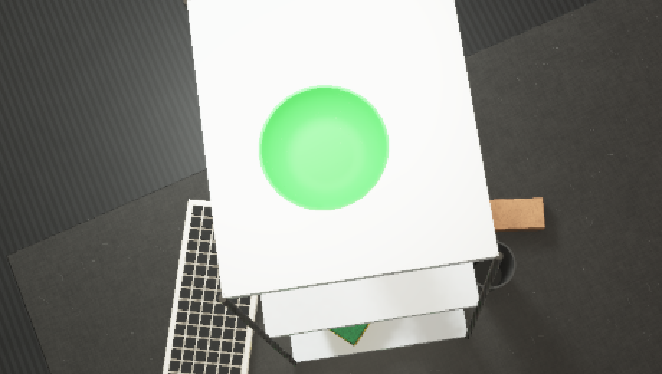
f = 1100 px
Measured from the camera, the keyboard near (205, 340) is 1.69 metres away.
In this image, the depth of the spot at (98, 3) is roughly 2.85 metres.
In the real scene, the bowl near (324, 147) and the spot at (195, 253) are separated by 0.69 metres, point to point.
